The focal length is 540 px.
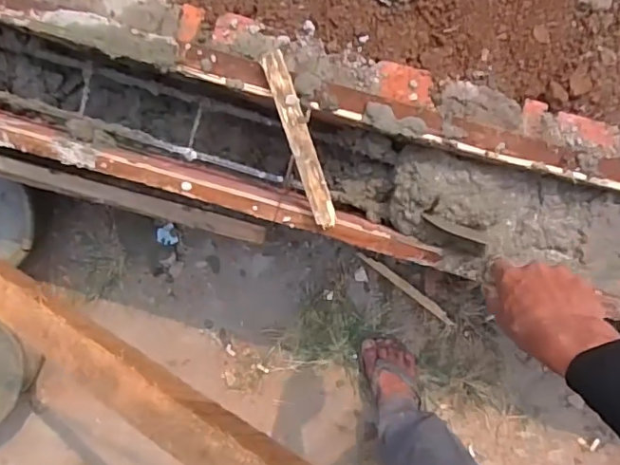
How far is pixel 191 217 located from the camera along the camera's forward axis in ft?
2.964

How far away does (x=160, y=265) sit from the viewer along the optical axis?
3.664ft

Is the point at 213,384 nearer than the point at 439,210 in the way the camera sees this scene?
No

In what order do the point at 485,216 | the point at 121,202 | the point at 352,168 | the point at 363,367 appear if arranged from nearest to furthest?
the point at 485,216 → the point at 352,168 → the point at 121,202 → the point at 363,367

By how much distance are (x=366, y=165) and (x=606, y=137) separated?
459 millimetres

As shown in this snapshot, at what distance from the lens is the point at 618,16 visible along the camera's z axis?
89.1 centimetres

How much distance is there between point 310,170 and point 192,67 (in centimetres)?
18.8

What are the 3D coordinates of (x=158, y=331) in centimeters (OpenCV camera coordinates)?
(-32.4, 21.2, 114.9)

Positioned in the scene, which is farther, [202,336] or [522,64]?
[202,336]

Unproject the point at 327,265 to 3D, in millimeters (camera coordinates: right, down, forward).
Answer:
(35, 68, 1111)

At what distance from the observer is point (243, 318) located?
1.139m

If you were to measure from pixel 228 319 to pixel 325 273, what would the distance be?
0.228 metres

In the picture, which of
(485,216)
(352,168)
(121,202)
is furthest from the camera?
(121,202)

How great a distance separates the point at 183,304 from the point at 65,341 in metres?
0.945

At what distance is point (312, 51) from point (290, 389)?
669mm

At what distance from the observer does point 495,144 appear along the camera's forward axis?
64.8cm

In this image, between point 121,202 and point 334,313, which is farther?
point 334,313

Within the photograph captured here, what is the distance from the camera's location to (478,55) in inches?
36.00

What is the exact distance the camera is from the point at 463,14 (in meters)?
0.905

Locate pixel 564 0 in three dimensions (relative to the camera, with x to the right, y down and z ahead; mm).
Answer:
(422, -385, 894)

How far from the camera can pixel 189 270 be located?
1131 millimetres

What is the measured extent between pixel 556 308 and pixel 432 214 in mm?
238

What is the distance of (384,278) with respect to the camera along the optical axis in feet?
3.631
